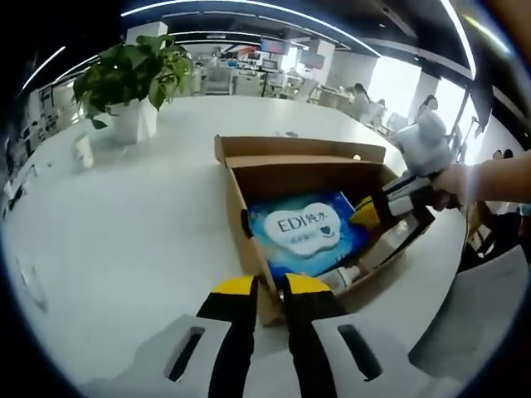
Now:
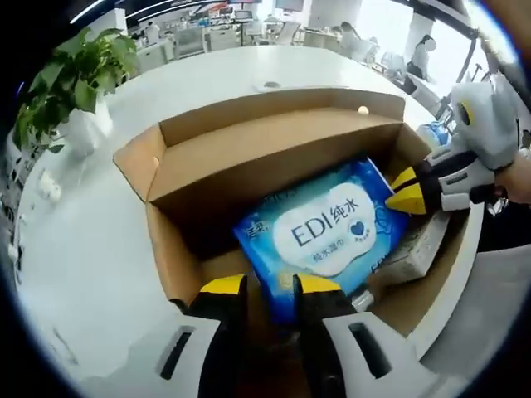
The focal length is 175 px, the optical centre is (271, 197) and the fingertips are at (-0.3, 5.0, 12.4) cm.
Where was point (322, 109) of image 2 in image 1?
[327, 155]
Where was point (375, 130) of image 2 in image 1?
[360, 166]
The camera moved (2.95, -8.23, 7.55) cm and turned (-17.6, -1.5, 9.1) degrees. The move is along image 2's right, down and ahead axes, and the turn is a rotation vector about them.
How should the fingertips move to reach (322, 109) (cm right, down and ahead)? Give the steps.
In image 1: (327, 155)
Lens distortion: too large to triangulate
Depth by eye ≈ 25.7 cm
Right of the camera ≈ 8.4 cm
Down from the camera ≈ -14.5 cm
Offset = (right, down, depth) - fingertips = (8.4, -14.5, 25.7) - (-0.3, 5.0, 12.4) = (8.7, -19.5, 13.3) cm
Would closing now pinch that exact spot? no
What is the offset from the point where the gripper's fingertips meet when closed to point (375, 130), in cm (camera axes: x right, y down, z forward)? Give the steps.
In image 1: (360, 166)
Lens distortion: too large to triangulate
Depth by eye ≈ 15.6 cm
Right of the camera ≈ 11.3 cm
Down from the camera ≈ -7.2 cm
Offset = (right, down, depth) - fingertips = (11.3, -7.2, 15.6) - (-0.3, 5.0, 12.4) = (11.6, -12.2, 3.2) cm
Would closing now pinch that exact spot? no
